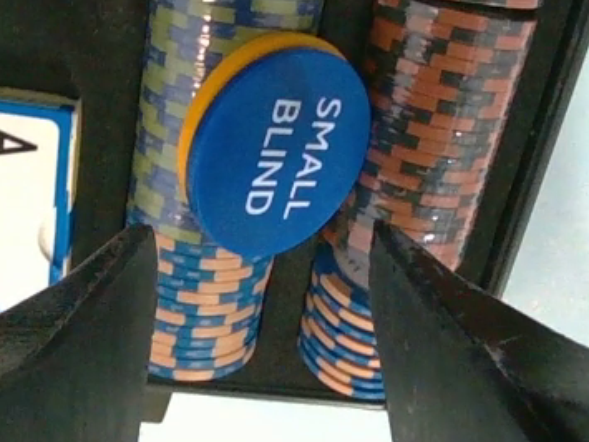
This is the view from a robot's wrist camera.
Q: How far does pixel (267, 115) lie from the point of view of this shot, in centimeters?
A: 15 cm
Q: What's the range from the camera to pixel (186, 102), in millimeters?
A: 155 mm
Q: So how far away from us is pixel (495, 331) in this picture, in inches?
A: 4 in
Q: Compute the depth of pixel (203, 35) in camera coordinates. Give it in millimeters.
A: 148 mm
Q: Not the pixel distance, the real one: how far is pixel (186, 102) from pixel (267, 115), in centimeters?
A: 2 cm
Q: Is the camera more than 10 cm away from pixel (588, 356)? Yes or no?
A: no
